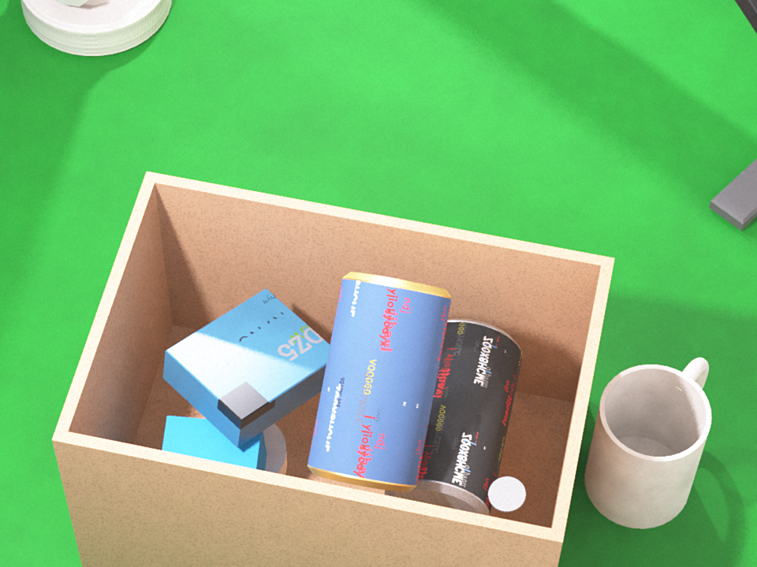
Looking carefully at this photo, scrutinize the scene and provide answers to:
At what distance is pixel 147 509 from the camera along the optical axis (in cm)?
120.9

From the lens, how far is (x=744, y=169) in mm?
1480

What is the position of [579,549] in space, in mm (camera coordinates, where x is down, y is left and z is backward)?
(175, -132, -1316)

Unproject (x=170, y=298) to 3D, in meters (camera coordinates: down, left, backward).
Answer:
(0.010, 0.143, -1.375)

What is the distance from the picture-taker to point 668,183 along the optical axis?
1.485 m

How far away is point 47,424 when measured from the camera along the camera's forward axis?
136.1 cm

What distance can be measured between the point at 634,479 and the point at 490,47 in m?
0.425

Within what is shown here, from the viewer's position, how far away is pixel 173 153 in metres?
1.492

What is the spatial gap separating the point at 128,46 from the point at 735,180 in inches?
18.57

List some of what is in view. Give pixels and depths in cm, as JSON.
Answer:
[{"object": "coin", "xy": [507, 494], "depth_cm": 121.6}, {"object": "can", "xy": [379, 382], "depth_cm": 115.9}]

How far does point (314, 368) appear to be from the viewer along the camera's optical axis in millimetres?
1264

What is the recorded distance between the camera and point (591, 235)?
1.457 metres

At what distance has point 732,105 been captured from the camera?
1.528 metres

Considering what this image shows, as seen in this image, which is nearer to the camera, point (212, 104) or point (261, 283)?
point (261, 283)

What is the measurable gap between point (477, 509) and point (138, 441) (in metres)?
0.264

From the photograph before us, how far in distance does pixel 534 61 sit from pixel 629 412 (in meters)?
0.340

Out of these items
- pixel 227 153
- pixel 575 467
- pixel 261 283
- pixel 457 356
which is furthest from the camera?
pixel 227 153

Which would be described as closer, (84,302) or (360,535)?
(360,535)
